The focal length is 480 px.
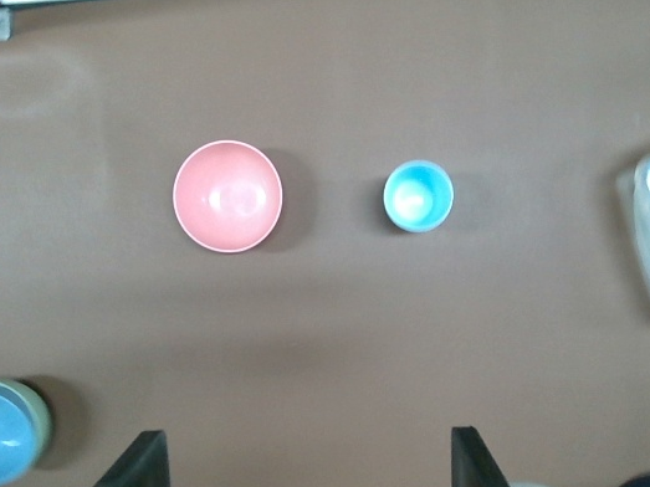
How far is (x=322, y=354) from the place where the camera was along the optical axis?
0.632 meters

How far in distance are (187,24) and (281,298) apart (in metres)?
0.382

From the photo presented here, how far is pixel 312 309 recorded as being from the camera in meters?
0.633

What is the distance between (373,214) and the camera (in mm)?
623

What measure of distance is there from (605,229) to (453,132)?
228 mm

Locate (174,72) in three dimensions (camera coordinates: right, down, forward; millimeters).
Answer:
(-198, -226, 648)

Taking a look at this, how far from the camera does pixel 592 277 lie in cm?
59.3

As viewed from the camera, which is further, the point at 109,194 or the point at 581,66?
the point at 109,194

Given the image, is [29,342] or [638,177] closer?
[638,177]

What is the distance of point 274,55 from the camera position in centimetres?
63.4

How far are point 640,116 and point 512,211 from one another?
0.196m

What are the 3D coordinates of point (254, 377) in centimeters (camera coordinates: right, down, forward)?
(-9.5, 17.9, 64.2)

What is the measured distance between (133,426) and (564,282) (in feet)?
1.994

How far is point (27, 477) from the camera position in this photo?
2.232ft

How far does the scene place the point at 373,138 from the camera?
62.1 centimetres

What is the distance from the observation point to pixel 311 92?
62.9 cm

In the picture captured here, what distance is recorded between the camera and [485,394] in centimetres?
60.9

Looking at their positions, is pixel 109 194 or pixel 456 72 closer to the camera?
pixel 456 72

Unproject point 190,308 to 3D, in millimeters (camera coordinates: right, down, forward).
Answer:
(-180, 88, 650)

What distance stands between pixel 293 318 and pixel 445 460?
27.3 cm

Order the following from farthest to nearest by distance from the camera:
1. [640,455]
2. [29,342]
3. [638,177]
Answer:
[29,342] → [640,455] → [638,177]

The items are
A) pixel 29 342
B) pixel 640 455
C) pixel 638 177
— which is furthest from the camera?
pixel 29 342

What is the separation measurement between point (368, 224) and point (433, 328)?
159 millimetres
